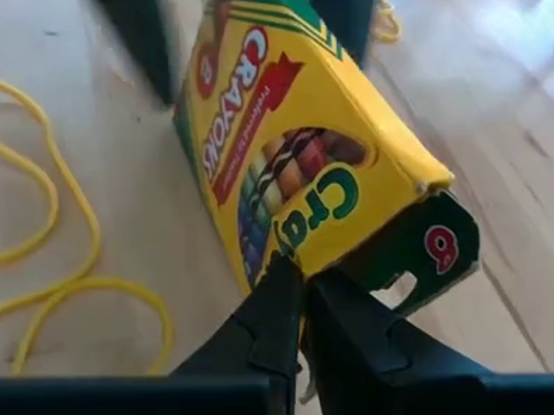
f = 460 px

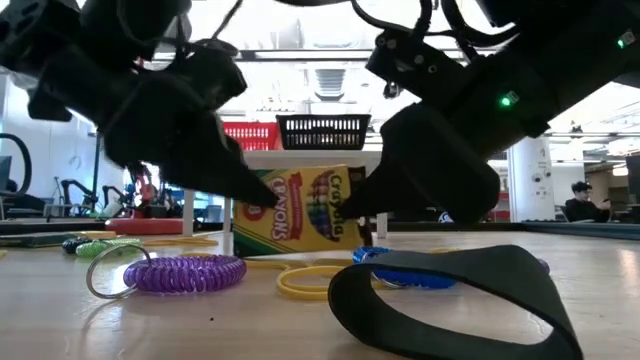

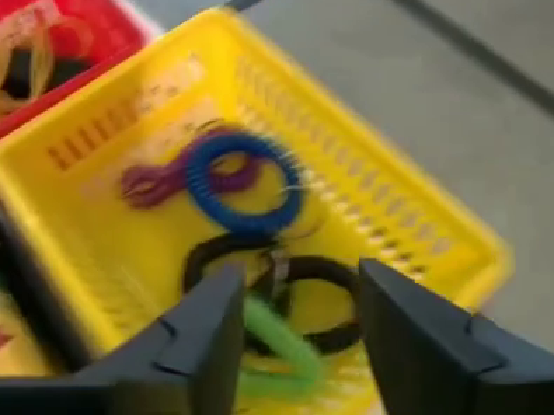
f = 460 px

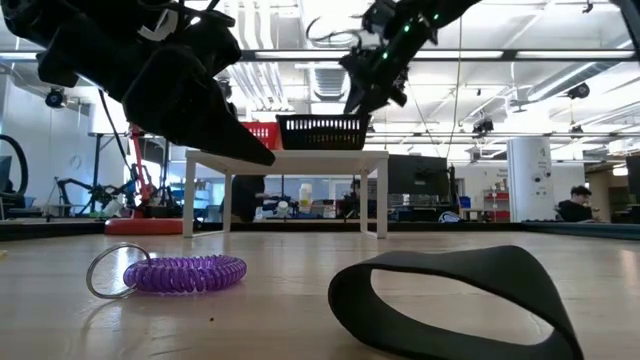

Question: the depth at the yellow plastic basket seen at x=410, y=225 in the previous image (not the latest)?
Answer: Looks like 167 mm.

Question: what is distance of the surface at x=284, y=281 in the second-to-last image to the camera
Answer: Close to 185 mm.

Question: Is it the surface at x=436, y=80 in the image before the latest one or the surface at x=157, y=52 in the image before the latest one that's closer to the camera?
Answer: That would be the surface at x=157, y=52 in the image before the latest one.

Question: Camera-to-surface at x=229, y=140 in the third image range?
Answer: Looks like 202 mm.

